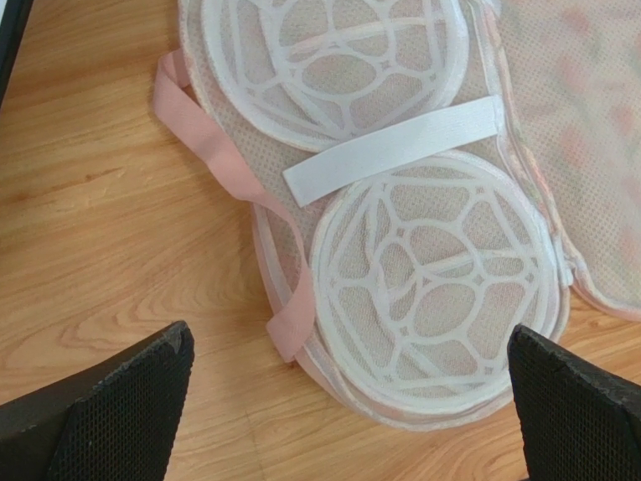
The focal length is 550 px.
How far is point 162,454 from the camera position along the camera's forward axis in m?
0.124

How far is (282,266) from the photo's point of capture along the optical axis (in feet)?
0.929

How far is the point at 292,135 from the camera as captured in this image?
304mm

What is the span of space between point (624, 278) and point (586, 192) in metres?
0.061

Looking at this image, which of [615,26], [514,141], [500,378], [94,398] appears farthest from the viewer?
[615,26]

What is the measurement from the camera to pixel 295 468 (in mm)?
309

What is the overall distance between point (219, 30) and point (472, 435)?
0.910 feet

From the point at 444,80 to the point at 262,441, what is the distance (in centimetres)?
23.5

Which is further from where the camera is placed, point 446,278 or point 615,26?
point 615,26

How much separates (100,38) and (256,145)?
0.115 m

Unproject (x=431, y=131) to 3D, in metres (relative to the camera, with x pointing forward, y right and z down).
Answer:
(0.310, 0.064, -0.062)

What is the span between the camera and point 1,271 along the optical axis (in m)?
0.306

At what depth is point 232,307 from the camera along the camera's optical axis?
1.036 ft

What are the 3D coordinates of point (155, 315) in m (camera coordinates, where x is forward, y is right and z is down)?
(0.311, -0.093, 0.043)

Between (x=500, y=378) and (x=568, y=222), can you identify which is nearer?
(x=500, y=378)

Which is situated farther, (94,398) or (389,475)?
(389,475)

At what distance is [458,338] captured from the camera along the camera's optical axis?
0.317 meters

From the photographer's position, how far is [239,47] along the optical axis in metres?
0.312

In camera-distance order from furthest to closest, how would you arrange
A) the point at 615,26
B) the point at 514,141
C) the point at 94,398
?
the point at 615,26 → the point at 514,141 → the point at 94,398

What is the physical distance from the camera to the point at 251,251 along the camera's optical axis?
0.320 m

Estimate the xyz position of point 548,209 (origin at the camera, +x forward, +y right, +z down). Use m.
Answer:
(0.332, 0.142, -0.020)

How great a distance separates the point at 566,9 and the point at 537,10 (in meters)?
0.021

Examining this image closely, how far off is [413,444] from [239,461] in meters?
0.102
